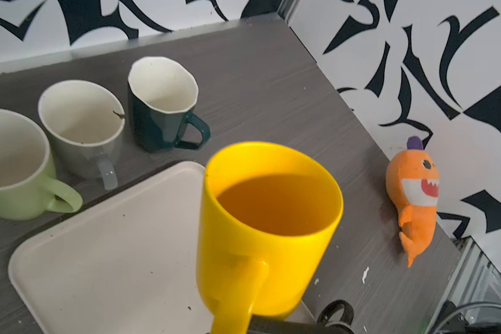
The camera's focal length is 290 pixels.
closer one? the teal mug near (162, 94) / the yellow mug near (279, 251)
the yellow mug

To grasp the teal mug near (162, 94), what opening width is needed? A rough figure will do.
My estimate is 81 mm.

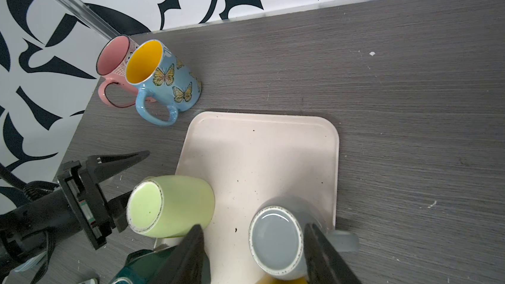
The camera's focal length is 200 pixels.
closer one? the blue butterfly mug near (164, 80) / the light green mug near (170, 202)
the light green mug

